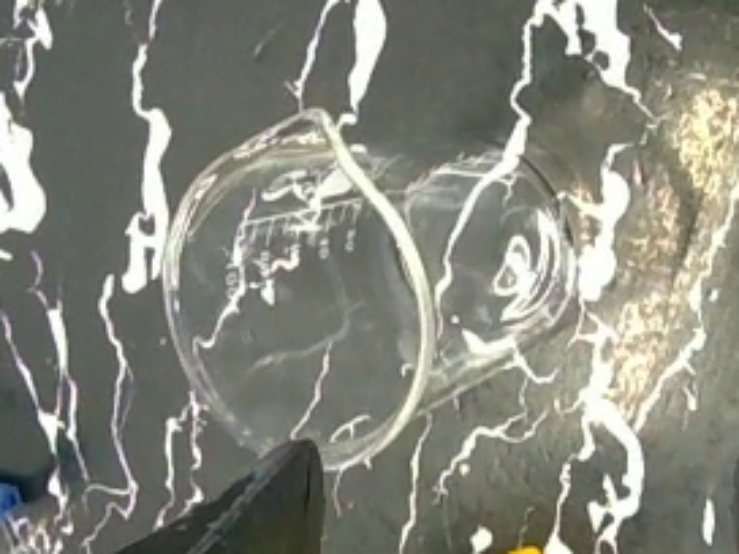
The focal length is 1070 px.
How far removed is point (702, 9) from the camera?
0.205 meters

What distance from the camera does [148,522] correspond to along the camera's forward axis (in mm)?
326

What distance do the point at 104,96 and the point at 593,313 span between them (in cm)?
14.9

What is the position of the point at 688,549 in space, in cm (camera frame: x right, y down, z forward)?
(7.1, 6.1, 22.8)

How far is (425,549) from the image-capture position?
26.9 centimetres

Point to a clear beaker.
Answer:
[357, 300]

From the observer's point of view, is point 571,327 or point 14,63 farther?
point 14,63

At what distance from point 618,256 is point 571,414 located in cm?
3.9

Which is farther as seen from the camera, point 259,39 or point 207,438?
point 207,438

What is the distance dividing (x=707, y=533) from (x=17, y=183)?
219mm

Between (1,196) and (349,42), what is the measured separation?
5.23 inches

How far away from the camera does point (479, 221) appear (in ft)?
0.796

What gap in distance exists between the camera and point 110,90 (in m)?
0.300

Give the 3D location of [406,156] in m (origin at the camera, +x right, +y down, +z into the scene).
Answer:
(0.009, -0.028, 0.250)

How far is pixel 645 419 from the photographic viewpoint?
228mm

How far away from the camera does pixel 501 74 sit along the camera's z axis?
233 millimetres

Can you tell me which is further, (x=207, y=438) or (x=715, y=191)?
(x=207, y=438)

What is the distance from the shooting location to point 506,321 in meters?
0.243
